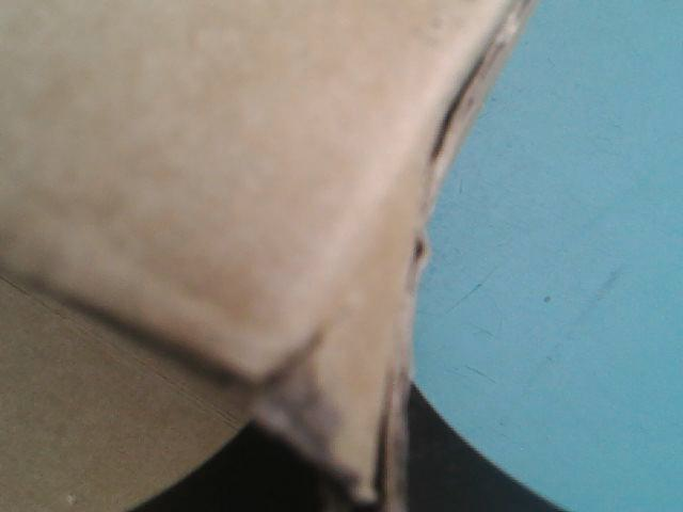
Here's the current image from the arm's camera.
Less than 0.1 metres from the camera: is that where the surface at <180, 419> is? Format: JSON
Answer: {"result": false}
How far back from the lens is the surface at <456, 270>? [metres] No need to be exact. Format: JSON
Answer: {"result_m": 0.29}
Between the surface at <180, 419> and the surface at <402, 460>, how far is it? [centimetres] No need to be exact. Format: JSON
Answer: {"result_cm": 22}
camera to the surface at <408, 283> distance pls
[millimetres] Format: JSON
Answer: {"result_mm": 287}
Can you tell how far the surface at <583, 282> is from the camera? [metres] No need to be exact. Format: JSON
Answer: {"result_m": 0.29}
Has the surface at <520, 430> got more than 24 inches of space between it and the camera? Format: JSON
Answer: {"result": false}
